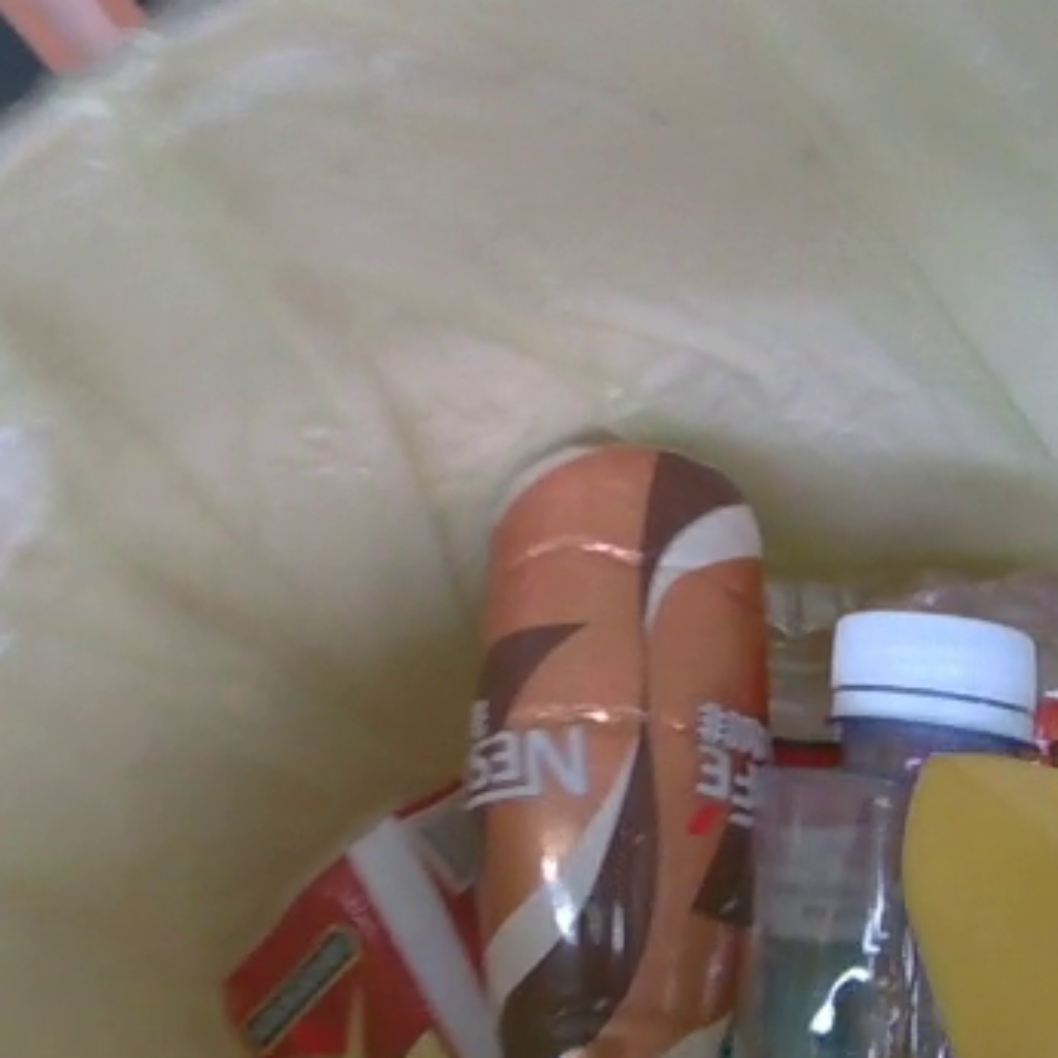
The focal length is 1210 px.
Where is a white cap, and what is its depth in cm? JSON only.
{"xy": [961, 674], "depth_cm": 19.6}
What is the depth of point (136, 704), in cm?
22.3
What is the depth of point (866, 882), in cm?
19.6
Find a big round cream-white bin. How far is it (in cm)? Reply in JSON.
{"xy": [888, 163], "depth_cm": 17.3}
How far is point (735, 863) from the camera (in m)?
0.212
